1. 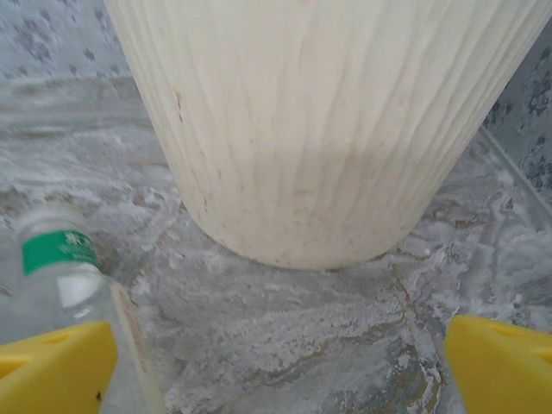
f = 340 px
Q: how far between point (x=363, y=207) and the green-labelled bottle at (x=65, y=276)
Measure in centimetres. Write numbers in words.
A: seventeen centimetres
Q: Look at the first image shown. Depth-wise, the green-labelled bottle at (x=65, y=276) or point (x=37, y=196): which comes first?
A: the green-labelled bottle at (x=65, y=276)
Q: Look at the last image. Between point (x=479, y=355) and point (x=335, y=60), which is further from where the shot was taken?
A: point (x=335, y=60)
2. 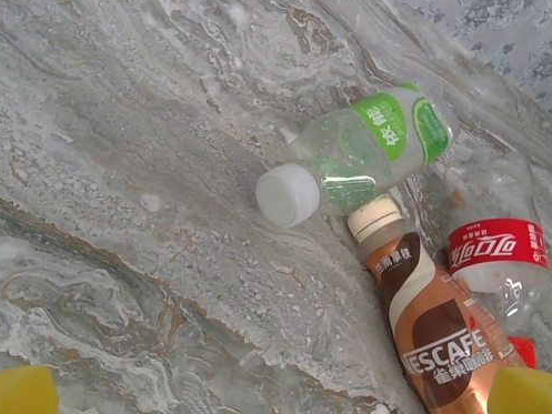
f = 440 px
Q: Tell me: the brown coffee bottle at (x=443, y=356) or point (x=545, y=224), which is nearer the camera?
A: the brown coffee bottle at (x=443, y=356)
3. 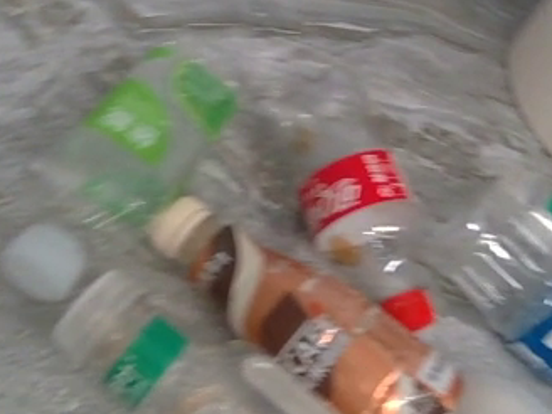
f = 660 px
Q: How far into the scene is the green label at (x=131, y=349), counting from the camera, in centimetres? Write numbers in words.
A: twenty-seven centimetres
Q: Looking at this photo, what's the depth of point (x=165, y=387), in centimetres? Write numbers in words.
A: thirty-two centimetres
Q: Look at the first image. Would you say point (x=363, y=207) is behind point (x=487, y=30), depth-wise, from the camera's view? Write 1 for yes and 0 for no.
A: 1
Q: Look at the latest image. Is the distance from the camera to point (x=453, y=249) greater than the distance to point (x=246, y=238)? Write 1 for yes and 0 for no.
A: 1
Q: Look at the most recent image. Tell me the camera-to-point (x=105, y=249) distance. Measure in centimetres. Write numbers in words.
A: thirty-four centimetres
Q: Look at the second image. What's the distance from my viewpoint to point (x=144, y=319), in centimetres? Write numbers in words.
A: twenty centimetres
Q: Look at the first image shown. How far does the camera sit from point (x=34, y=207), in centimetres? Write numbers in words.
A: twenty-seven centimetres
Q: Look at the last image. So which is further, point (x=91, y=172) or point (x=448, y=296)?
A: point (x=448, y=296)
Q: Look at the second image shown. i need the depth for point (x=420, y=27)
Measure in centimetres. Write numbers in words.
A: forty-six centimetres
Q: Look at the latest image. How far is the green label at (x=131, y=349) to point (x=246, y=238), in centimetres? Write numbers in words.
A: nine centimetres
